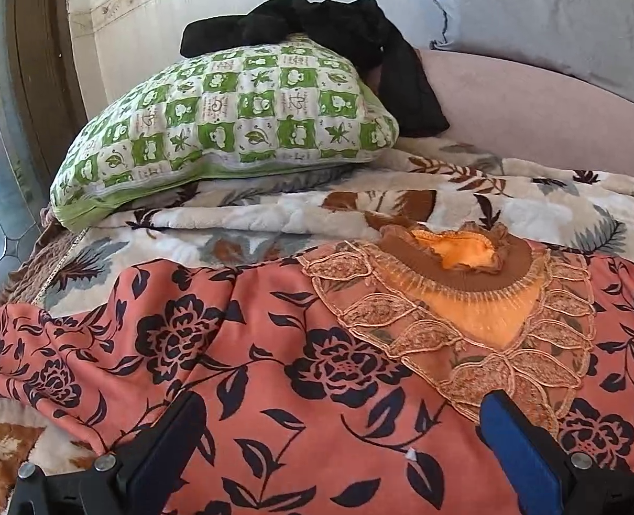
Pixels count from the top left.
Tell me how far into the scene the pink bolster seen at column 551, row 122 sits, measured from the camera. (Unit: centimeters)
roughly 40.1 centimeters
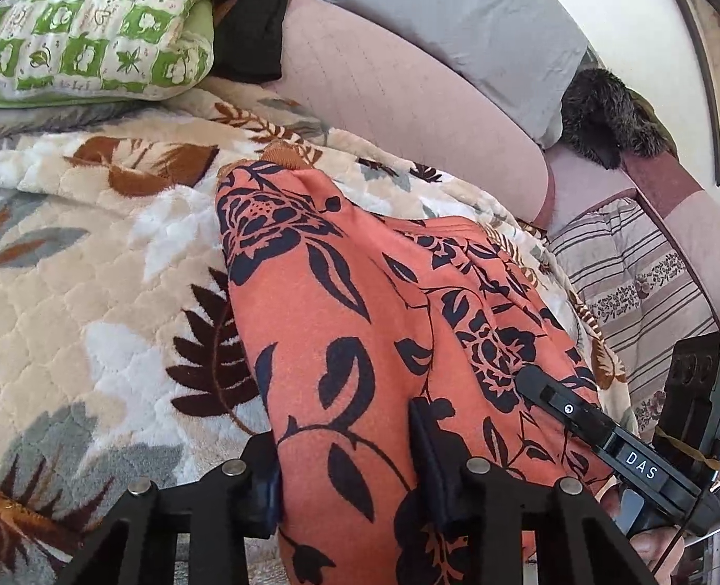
Tell me how far into the scene point column 113, row 234 sits, measured from the camera. (Unit: centimeters)
roughly 16.2 centimeters
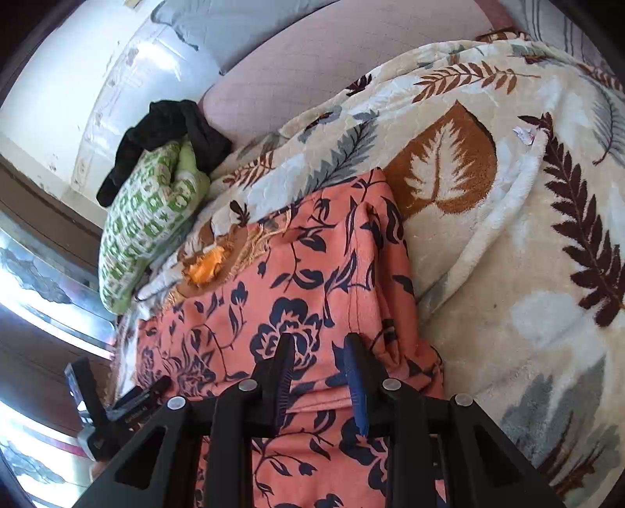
Tell me how far into the scene the garment seen at column 313, row 274 sits, measured from the camera. (Unit: centimeters)
roughly 17.6 centimeters
